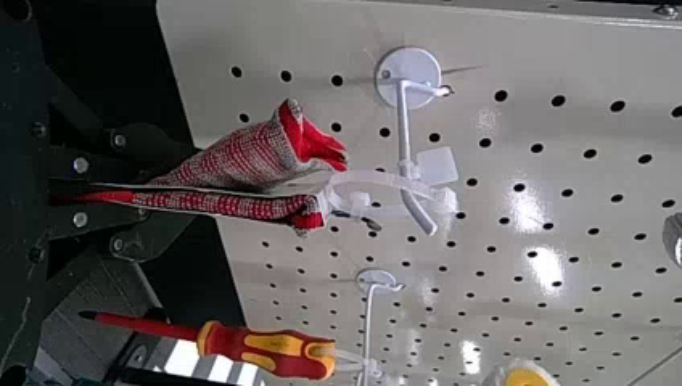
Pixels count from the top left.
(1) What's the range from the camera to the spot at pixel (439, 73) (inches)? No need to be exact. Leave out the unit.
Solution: 7
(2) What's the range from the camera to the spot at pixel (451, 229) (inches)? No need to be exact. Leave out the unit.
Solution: 10
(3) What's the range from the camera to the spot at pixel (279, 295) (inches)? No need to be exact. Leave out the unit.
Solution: 13
